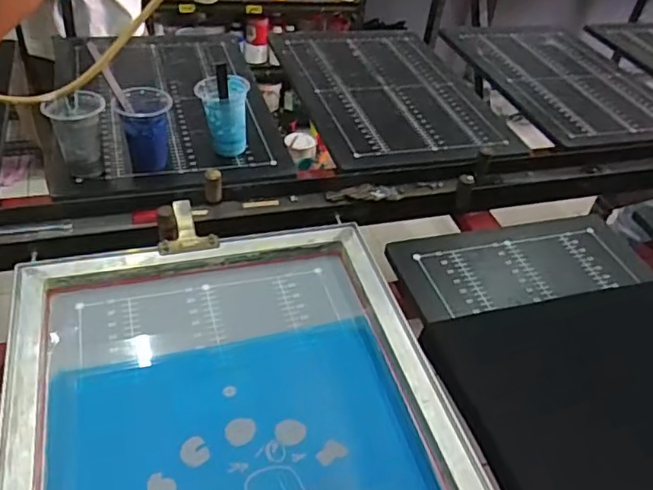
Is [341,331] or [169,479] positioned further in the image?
[341,331]

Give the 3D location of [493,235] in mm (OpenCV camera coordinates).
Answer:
(291, -17, 1027)

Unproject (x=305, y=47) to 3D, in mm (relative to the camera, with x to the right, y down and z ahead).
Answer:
(-53, -493, 1474)

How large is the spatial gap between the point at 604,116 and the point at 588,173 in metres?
0.249

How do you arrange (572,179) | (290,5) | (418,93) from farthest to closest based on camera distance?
(290,5)
(418,93)
(572,179)

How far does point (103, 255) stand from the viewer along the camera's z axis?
814 mm

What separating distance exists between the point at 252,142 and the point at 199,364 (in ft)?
1.722

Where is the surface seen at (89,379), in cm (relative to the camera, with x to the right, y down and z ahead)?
(-27.5, 15.5, 68.3)

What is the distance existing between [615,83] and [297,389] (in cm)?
129.4

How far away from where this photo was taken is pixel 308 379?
2.324 ft

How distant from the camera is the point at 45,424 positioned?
629mm

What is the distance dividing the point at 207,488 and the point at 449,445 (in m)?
0.257

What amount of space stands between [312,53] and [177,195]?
717mm

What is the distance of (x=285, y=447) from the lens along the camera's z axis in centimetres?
64.4

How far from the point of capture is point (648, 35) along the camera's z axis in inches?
75.76

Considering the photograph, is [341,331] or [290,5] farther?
[290,5]

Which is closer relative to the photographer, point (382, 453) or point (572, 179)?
point (382, 453)

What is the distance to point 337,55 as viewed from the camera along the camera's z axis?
1.475 metres

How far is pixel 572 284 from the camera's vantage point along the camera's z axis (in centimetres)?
90.6

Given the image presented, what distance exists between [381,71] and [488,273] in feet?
2.345

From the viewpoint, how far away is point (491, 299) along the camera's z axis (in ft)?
2.826

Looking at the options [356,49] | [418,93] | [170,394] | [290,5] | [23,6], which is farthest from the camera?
[290,5]

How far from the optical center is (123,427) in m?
0.645
